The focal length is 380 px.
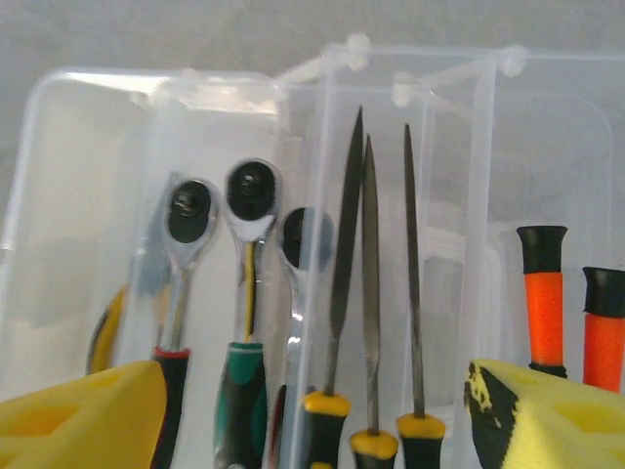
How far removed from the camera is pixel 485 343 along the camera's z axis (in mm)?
245

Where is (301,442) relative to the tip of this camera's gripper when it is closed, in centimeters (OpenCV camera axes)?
(-0.4, 4.1, 4.7)

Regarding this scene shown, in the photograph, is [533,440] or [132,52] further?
[132,52]

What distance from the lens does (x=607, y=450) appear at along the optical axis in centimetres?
5.5

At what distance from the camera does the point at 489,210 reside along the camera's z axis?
0.253m

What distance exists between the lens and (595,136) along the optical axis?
25.0 cm

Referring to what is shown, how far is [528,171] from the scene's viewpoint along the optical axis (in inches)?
9.96

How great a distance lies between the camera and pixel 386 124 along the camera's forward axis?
0.160m

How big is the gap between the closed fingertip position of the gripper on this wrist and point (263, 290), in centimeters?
9.4

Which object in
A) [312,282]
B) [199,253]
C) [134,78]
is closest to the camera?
[312,282]

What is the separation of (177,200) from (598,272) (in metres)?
0.176

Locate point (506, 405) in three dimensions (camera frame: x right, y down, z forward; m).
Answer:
(0.040, 0.034, 0.077)

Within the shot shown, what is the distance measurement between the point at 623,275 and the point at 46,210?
289 mm

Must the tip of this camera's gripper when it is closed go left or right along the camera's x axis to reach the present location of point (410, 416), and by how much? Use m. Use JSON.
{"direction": "right", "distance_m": 0.036}

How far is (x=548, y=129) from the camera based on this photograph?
254mm

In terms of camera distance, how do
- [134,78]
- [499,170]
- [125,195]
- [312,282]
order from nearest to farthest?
[312,282]
[134,78]
[499,170]
[125,195]

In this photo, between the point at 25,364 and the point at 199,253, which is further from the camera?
the point at 25,364

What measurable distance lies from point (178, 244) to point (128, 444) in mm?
117

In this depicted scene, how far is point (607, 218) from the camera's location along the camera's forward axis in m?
0.244

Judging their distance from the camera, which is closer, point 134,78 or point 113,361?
point 134,78

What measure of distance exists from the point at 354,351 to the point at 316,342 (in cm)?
1.5

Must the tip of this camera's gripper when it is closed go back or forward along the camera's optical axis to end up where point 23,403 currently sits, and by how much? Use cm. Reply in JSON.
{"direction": "back", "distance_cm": 2.3}

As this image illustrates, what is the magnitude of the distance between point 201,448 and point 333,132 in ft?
0.518

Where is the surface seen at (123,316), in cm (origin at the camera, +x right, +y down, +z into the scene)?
(-13.0, 5.7, 27.0)

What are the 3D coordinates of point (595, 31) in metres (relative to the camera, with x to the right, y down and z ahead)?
(0.194, -0.138, 0.257)

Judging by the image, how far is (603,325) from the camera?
131mm
